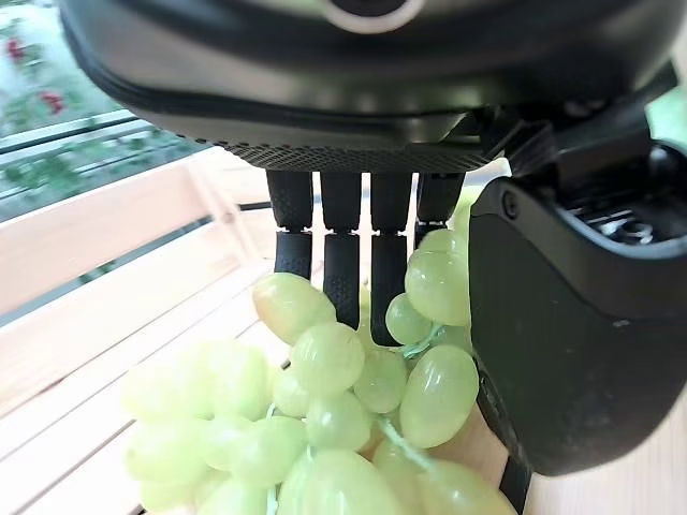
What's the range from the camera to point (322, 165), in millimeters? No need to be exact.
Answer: 86 millimetres.
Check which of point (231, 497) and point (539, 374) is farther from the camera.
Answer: Point (231, 497).
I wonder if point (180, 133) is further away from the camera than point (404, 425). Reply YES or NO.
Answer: NO.
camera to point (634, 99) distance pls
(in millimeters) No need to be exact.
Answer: 51 millimetres.
